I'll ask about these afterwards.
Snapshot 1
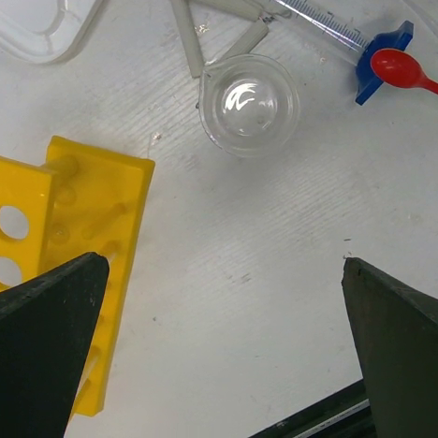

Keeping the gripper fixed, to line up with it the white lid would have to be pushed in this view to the right.
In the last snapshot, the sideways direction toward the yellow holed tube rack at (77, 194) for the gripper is left.
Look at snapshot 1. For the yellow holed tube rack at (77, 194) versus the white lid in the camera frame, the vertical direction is down.
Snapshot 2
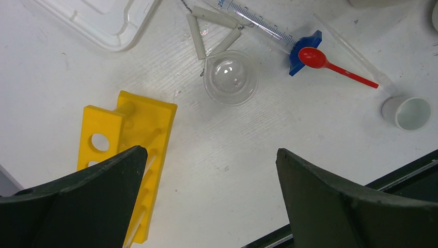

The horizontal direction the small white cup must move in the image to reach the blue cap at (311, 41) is left.
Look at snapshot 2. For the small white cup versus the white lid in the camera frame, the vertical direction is down.
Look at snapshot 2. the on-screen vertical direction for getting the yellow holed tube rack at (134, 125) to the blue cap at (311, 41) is up
